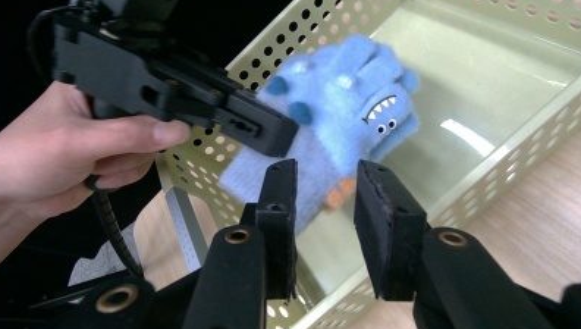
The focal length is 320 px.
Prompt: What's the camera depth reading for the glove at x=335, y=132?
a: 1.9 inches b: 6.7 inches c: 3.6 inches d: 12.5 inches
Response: b

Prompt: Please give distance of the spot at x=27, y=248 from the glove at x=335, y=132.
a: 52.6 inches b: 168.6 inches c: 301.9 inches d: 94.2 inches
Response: a

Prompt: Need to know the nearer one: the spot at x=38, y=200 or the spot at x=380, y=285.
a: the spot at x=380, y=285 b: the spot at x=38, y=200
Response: a

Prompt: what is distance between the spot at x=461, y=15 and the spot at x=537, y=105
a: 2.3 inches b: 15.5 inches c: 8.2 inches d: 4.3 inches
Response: d

